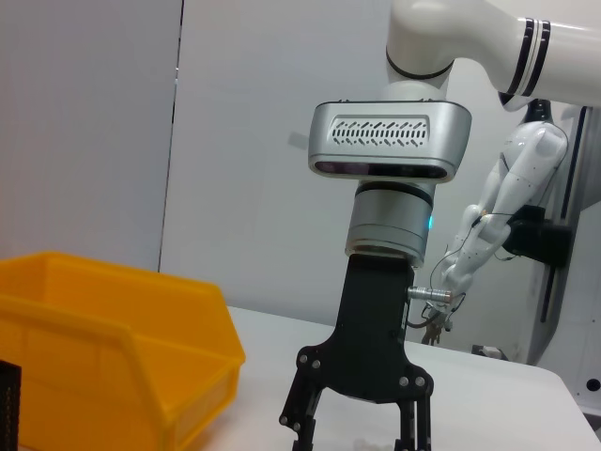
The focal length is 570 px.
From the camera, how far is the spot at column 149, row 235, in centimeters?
About 86.6 centimeters.

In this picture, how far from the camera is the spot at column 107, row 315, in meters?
Somewhere near 0.541 meters.

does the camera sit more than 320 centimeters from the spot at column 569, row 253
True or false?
False.

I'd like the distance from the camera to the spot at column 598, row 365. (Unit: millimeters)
1934 millimeters, roughly.

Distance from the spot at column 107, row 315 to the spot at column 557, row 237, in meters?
Just about 1.706 meters.

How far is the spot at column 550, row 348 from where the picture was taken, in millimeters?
It's roughly 1955 millimeters from the lens.

